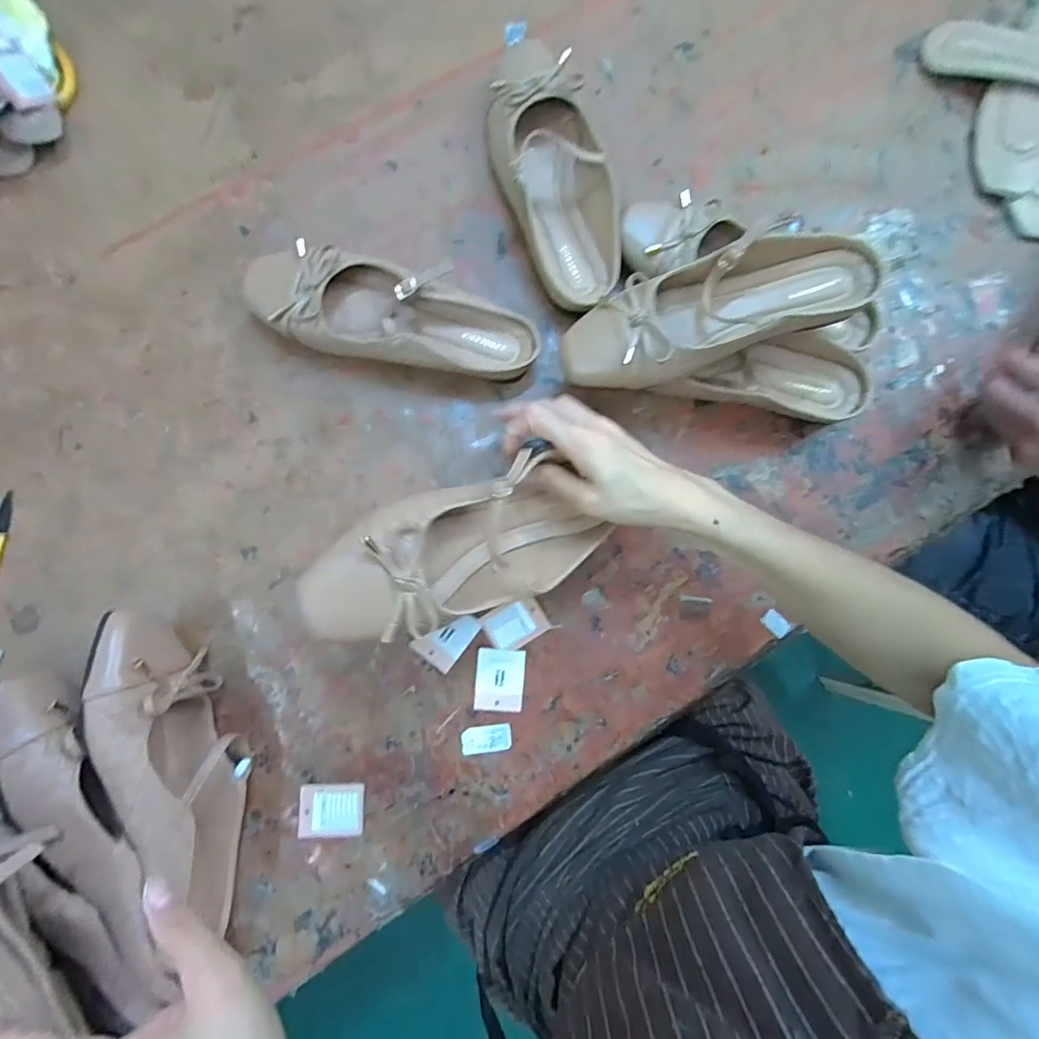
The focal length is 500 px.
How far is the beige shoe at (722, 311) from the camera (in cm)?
38.7
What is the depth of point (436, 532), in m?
0.310
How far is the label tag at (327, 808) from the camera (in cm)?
40.4
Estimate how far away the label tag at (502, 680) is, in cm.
42.1
